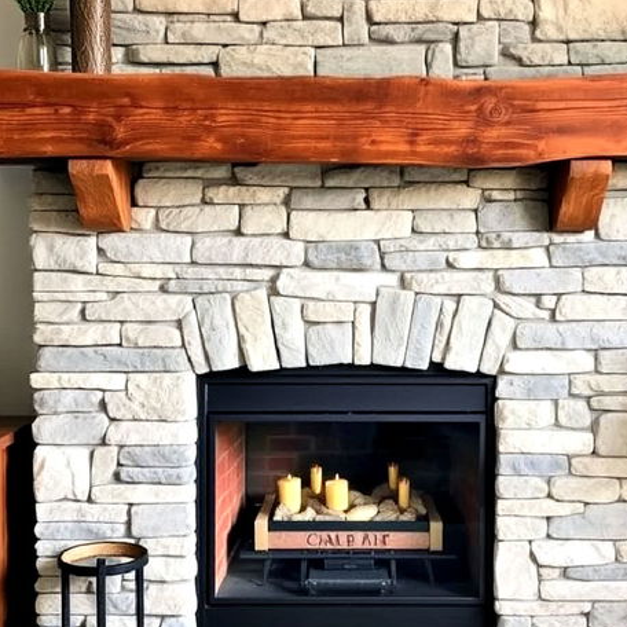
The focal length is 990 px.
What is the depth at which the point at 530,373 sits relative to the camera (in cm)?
273

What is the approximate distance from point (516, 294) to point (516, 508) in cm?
59

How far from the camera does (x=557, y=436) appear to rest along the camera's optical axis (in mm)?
2733

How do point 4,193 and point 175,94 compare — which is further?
point 4,193

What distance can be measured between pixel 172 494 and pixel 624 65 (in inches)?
67.2

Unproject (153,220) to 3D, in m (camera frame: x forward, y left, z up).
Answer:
(2.75, 0.44, 0.26)

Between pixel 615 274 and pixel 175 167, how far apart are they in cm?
124

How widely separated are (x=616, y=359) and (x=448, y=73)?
2.99 ft

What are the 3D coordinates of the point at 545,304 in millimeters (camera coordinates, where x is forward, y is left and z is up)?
(2715, -638, 25)

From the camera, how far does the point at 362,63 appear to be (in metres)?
2.69

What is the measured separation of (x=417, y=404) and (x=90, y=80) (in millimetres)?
1231

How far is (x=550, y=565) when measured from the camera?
275 cm

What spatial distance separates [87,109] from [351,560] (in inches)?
57.9

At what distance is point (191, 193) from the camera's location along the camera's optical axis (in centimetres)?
274

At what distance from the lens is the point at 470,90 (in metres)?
2.46

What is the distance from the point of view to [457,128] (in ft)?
8.09

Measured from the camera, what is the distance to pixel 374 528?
9.57ft

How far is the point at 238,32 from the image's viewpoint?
2.71 m

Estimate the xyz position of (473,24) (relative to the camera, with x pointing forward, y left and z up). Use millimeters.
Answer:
(2684, -436, 787)
